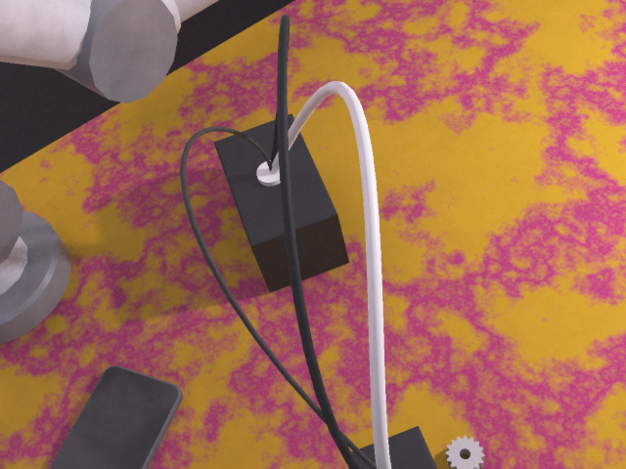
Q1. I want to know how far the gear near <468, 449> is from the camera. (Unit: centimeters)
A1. 57.0 centimetres.

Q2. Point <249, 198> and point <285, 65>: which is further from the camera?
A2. Point <249, 198>.

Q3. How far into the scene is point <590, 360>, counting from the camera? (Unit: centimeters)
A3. 60.5 centimetres.

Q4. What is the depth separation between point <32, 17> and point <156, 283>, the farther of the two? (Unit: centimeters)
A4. 9.4 centimetres.

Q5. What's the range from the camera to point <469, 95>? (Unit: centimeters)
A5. 78.7 centimetres.

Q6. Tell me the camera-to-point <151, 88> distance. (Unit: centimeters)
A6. 75.4 centimetres.

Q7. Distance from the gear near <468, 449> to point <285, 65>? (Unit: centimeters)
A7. 33.3 centimetres.

